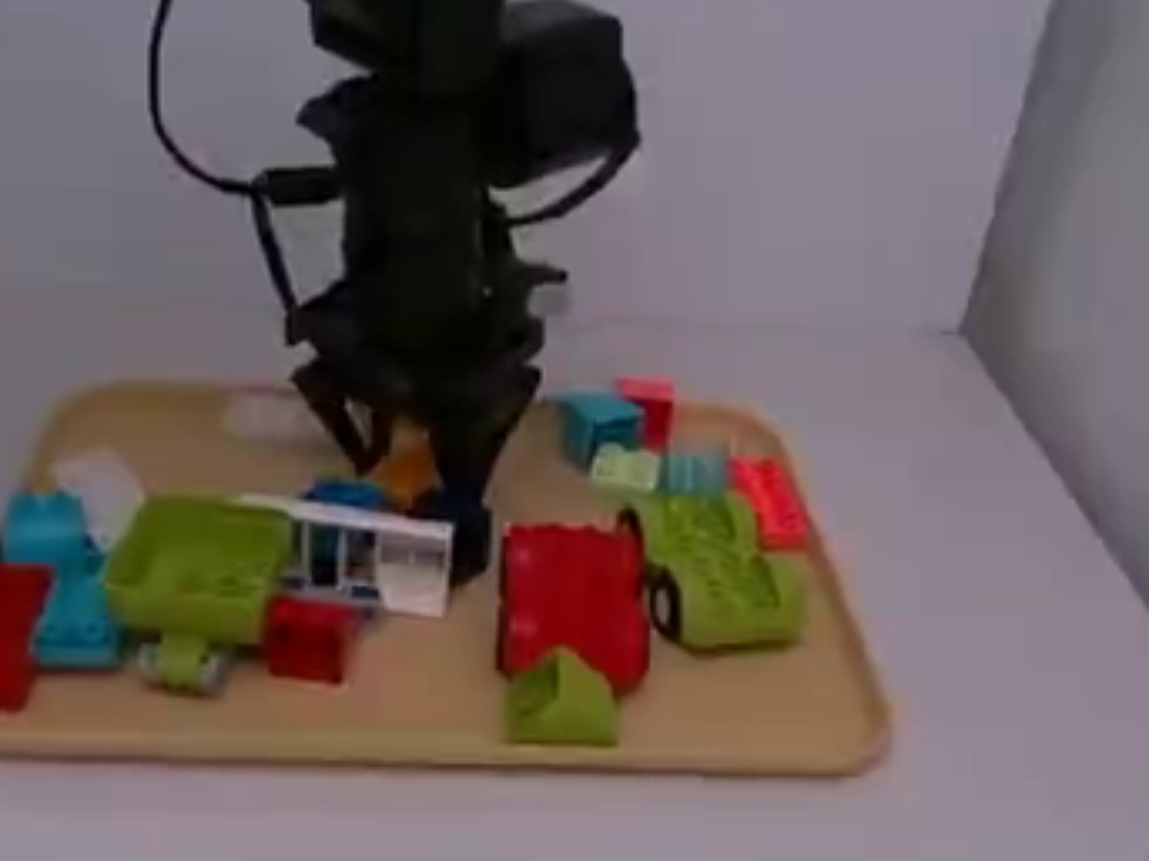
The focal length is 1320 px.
Operator: Before the grasp: does the green block near <561, 705> fit within a 2 cm grip aperture?
Robot: No.
Operator: Before the grasp: does the green car near <715, 591> fit within a 4 cm grip aperture?
Robot: No.
